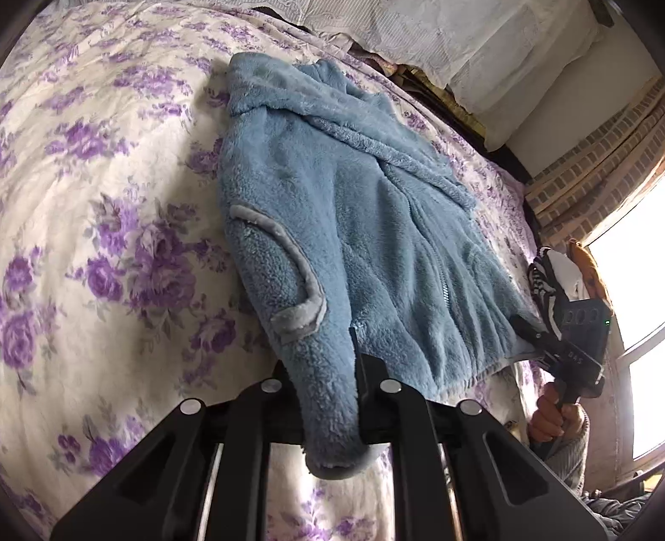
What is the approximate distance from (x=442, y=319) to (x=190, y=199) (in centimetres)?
18.1

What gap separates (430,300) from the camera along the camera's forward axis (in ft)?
0.581

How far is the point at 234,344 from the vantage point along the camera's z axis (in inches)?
4.32

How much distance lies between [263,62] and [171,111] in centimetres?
14.1

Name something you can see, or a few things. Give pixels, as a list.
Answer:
- purple-flowered bedspread (100, 206)
- fluffy blue fleece jacket (333, 215)

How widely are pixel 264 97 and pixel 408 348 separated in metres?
0.212

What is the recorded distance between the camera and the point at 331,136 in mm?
220

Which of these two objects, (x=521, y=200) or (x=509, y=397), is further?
(x=521, y=200)

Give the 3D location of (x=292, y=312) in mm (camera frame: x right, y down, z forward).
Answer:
(-15, 15, 94)

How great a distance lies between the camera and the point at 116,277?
0.082 meters

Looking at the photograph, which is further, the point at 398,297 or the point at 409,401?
the point at 398,297

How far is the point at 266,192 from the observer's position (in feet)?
0.412

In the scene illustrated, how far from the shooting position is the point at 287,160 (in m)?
0.157

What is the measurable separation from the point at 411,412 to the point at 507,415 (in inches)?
8.90

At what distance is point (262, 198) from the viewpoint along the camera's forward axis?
0.399 ft

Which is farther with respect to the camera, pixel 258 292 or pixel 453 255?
pixel 453 255

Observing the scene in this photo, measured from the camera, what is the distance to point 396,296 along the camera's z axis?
0.166 metres

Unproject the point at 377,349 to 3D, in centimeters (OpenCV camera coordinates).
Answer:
(2.4, 4.3, 13.4)
